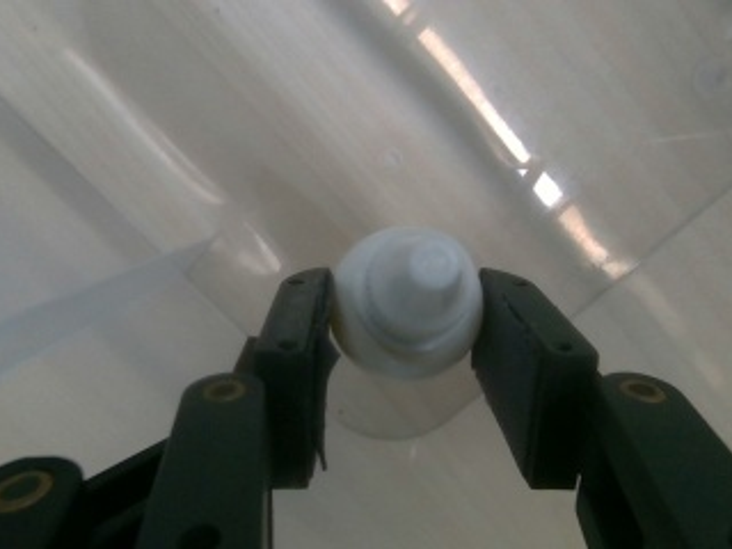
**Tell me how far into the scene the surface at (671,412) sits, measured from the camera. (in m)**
0.065 meters

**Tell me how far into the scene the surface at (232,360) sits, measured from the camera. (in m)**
0.158 meters

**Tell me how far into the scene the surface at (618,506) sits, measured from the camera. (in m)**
0.065 meters

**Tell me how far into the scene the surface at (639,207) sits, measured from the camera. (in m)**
0.148 meters

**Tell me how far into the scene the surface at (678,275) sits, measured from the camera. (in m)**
0.153 meters

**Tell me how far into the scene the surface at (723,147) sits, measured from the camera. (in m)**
0.144 meters

